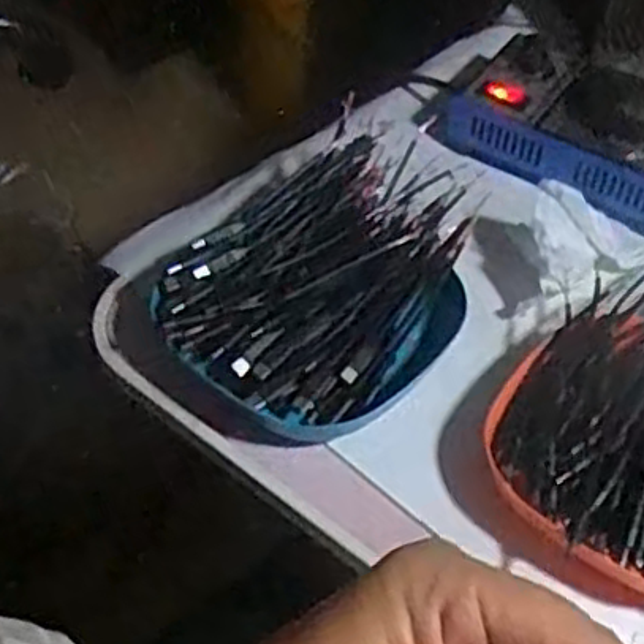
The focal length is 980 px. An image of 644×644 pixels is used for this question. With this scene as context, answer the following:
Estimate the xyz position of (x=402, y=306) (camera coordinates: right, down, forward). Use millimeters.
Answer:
(42, -8, 494)

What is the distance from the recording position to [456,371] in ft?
1.575

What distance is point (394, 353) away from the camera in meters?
0.481

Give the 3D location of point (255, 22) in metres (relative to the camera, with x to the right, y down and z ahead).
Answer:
(-0.061, -0.287, 0.959)

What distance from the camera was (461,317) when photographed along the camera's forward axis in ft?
1.596

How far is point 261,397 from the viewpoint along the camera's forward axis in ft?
1.492

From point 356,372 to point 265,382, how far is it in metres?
0.046

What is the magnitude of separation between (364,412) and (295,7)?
58.5cm

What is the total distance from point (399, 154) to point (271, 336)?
13.4 cm

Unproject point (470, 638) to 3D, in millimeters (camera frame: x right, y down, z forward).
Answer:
(35, 73, 220)

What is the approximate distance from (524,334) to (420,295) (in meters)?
0.069

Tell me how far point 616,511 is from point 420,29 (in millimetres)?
681

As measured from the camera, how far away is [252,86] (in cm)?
105.9

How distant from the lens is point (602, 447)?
430 mm

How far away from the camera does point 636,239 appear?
55.6cm

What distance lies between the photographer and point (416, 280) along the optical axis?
50.1 centimetres

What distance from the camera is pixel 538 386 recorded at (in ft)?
1.505

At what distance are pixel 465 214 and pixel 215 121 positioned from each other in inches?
23.82
